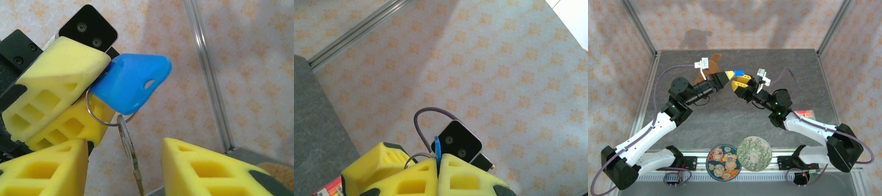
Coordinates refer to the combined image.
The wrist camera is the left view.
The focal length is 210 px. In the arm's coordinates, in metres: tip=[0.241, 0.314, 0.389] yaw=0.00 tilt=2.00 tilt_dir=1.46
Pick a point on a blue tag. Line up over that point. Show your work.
Blue tag: at (133, 81)
Going straight down, the gripper lands at: (125, 148)
Offset right in the picture ≈ 0.011 m
Offset up in the picture ≈ -0.025 m, ignoring height (the point only appears above the landing spot because of the viewpoint)
Picture right, in the arm's axes = (cos(yaw), sin(yaw)) = (cos(0.00), sin(0.00)) = (1.000, 0.000)
Picture up, in the arm's axes = (-sin(yaw), cos(yaw)) = (0.000, 1.000)
Move = offset right × picture right + offset up × picture up = 0.011 × (1.000, 0.000) + (-0.025) × (0.000, 1.000) = (0.011, -0.025) m
New position = tip + move = (0.241, 0.314) + (0.011, -0.025) = (0.252, 0.289) m
Length of the move = √(0.011² + (-0.025)²) = 0.027 m
Lined up before the move (within 0.02 m)? 0.027 ≥ 0.02, so no
